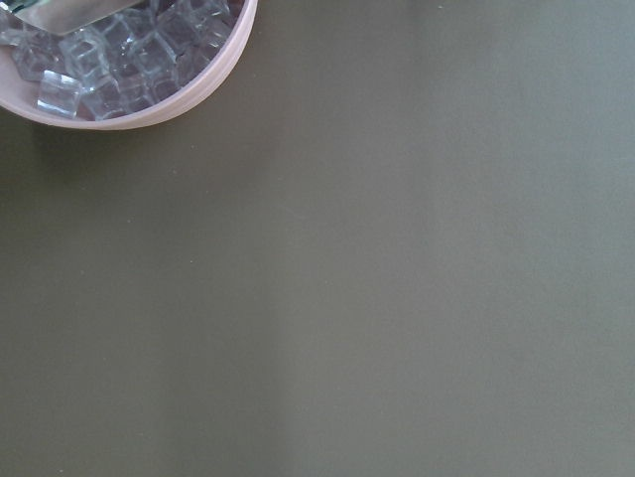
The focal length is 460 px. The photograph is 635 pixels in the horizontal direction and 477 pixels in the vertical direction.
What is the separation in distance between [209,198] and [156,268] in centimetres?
6.8

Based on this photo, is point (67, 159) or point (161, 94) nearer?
point (161, 94)

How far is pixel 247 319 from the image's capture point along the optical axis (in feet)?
1.148

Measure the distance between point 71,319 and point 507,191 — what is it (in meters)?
0.346

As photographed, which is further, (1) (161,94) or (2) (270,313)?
(2) (270,313)

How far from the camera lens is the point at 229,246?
0.351m

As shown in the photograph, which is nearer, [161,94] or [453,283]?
[161,94]

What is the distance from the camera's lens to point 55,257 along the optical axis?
35.7 cm

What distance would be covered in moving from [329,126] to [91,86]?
0.164m

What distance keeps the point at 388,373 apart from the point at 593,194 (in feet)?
0.660

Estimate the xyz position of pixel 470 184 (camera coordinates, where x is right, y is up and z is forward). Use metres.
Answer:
(0.113, 0.039, 0.342)

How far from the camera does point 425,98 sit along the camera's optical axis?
343mm

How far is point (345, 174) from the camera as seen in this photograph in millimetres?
346

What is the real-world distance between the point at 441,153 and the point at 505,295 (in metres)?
0.116

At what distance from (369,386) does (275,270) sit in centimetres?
11.2

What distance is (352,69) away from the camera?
34.6 cm

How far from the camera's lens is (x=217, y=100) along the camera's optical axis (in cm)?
35.1

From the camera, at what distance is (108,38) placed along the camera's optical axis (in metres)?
0.292

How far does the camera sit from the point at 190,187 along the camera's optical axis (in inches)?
13.87

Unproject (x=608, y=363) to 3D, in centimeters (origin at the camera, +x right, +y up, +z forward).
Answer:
(21.3, -9.3, 33.7)

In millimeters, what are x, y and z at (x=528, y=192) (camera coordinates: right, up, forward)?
(155, 33, 340)
